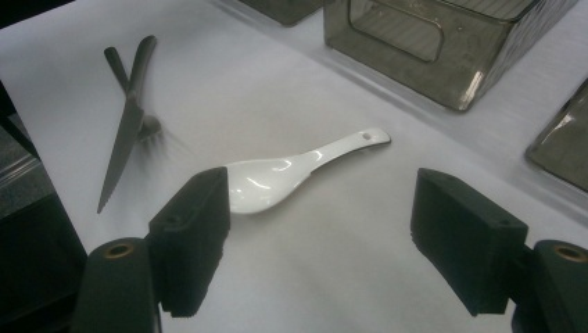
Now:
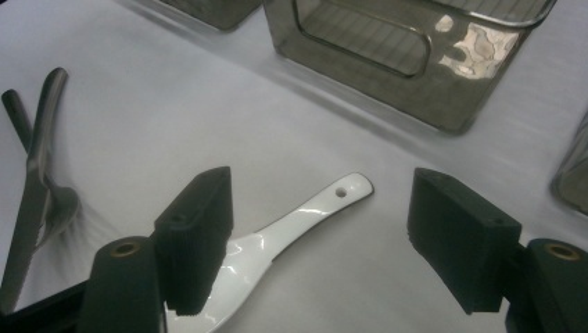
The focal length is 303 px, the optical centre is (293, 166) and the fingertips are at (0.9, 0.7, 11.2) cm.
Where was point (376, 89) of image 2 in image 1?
[400, 74]
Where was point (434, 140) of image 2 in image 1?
[441, 116]
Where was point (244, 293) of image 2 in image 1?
[284, 194]
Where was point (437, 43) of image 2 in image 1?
[449, 35]
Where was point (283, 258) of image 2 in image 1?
[319, 173]
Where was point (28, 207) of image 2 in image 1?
[128, 120]
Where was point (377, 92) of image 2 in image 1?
[401, 77]
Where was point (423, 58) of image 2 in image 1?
[438, 48]
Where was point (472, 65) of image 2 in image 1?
[472, 53]
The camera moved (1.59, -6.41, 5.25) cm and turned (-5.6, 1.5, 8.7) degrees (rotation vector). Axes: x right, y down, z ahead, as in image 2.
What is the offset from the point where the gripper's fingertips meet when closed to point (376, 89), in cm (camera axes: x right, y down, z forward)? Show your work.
Same point in image 1: (400, 74)
Lens distortion: small
Corrected for the turn = (400, 74) rotated by (5.6, -1.5, -8.7) degrees = (377, 26)
Shift in y = 26 - 89 = -63 px
Pixels from centre = 26 - 166 = -140 px
Depth = (focal length × move down - pixels from centre × move ahead) / shift = (303 × (-6.41) - (-140) × 5.25) / (-63) = (-1942.23 - (-735)) / (-63) = -1207.23 / (-63) = 19.2 cm
Right of the camera = (x - centre x) × depth / focal length = (376 - 293) × 19.2 / 303 = 5.3 cm
Down from the camera = (y - centre y) × depth / focal length = (89 - 166) × 19.2 / 303 = -4.9 cm
Offset = (right, down, depth) - fingertips = (5.3, -4.9, 19.2) - (0.9, 0.7, 11.2) = (4.4, -5.6, 8.0) cm
Between the fingers? no
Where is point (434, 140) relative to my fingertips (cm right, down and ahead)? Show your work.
Same point in image 1: (441, 116)
Lens distortion: small
Corrected for the turn = (441, 116) rotated by (5.6, -1.5, -8.7) degrees = (423, 64)
Shift in y = 64 - 140 = -76 px
Pixels from centre = 64 - 166 = -102 px
Depth = (focal length × move down - pixels from centre × move ahead) / shift = (303 × (-6.41) - (-102) × 5.25) / (-76) = (-1942.23 - (-535.5)) / (-76) = -1406.73 / (-76) = 18.5 cm
Right of the camera = (x - centre x) × depth / focal length = (434 - 293) × 18.5 / 303 = 8.6 cm
Down from the camera = (y - centre y) × depth / focal length = (140 - 166) × 18.5 / 303 = -1.6 cm
Offset = (right, down, depth) - fingertips = (8.6, -1.6, 18.5) - (0.9, 0.7, 11.2) = (7.7, -2.3, 7.3) cm
Between the fingers? no
